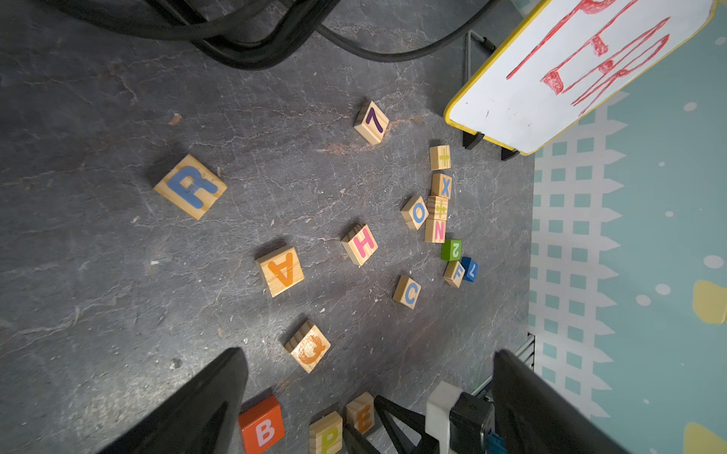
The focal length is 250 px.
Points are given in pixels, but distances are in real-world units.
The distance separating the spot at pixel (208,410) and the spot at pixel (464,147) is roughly 0.427 m.
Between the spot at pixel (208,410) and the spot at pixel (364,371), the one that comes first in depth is the spot at pixel (208,410).
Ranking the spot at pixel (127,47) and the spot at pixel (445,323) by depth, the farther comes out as the spot at pixel (445,323).
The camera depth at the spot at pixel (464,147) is 0.411 m.
